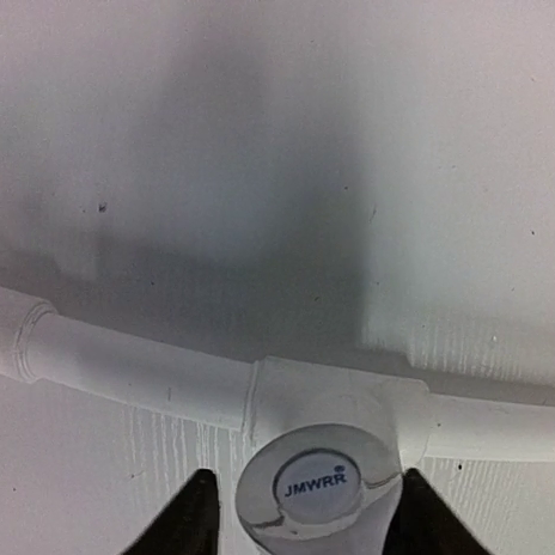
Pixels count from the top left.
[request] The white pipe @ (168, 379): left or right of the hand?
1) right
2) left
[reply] 2)
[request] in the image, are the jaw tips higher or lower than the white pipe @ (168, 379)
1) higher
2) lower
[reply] 2)
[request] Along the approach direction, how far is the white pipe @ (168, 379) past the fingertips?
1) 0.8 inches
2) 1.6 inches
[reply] 2)
